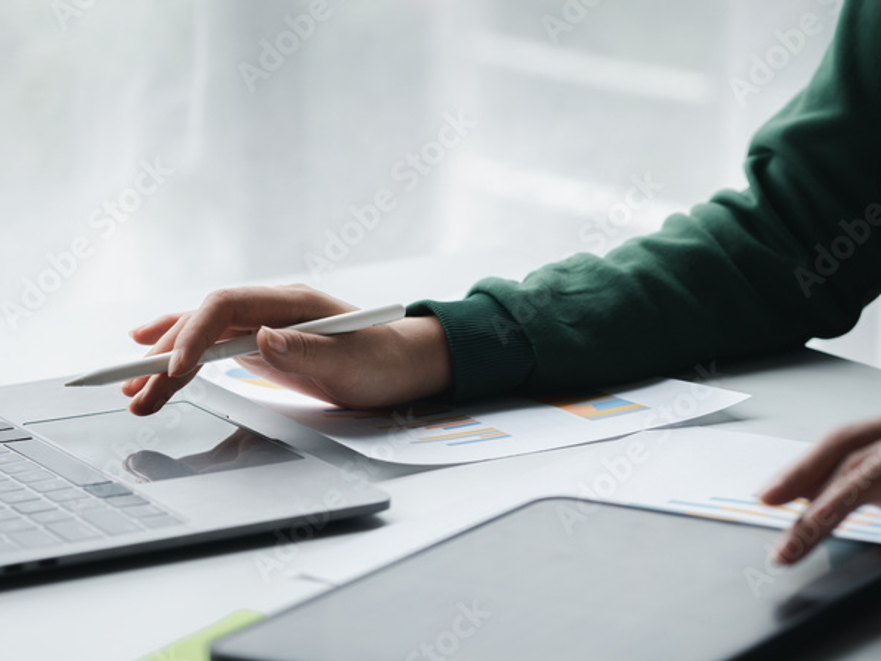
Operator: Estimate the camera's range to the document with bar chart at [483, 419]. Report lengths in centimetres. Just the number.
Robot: 108.4
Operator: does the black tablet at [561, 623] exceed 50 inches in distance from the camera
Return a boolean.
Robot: False
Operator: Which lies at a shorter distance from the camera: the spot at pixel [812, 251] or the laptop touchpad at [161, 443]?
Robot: laptop touchpad at [161, 443]
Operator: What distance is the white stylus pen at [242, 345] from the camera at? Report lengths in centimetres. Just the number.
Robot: 106.2
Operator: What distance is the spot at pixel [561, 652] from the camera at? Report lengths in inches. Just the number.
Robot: 30.9
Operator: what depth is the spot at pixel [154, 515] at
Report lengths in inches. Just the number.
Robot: 36.5
